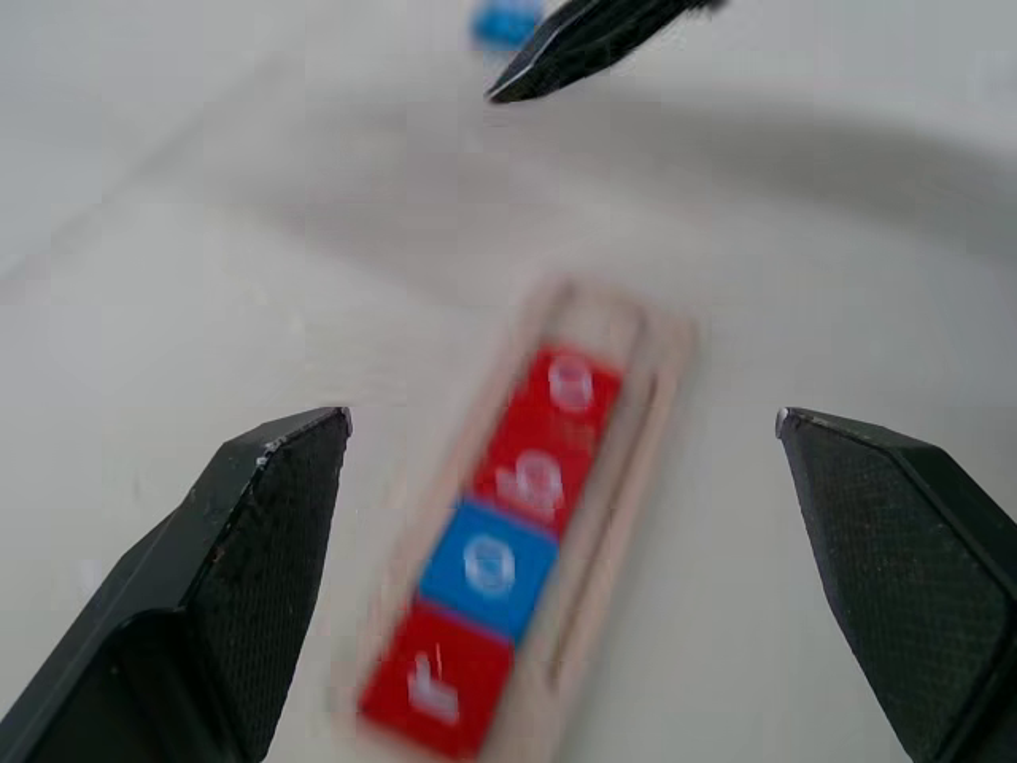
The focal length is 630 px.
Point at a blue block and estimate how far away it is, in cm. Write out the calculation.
Position in the image: (488, 565)
Endpoints: (438, 545), (540, 592)
Size in pixels = sqrt((540 - 438)^2 + (592 - 545)^2) = 112 px
Physical size: about 3.1 cm
Depth = focal length * physical size / size in pixels = 630 * 3.1 / 112 = 17.4 cm
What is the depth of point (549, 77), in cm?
19.7
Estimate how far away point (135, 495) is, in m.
0.19
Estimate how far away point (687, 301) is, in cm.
24.4
